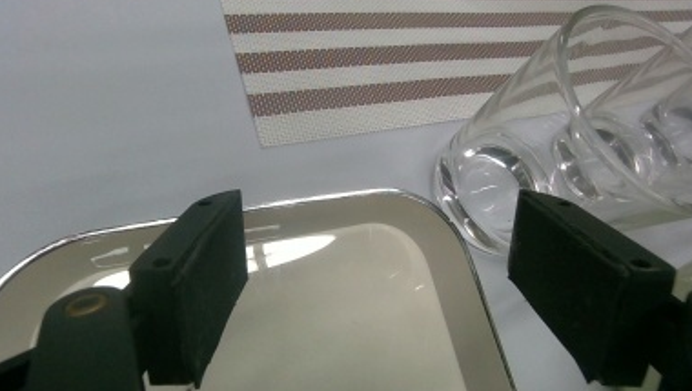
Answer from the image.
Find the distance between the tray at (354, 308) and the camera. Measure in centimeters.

15.3 centimeters

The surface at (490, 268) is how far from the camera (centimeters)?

18.2 centimeters

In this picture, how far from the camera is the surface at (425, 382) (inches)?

5.9 inches

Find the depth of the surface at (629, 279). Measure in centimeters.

6.7 centimeters

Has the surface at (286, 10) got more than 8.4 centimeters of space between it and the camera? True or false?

true

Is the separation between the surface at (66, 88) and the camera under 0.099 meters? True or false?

false

